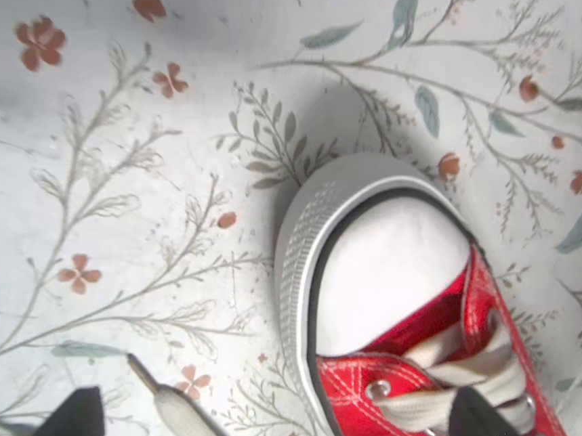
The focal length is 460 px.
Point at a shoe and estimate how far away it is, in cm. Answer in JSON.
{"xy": [396, 317], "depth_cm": 16.0}
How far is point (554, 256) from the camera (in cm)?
23.0
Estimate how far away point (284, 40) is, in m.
0.181
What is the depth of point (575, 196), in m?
0.230
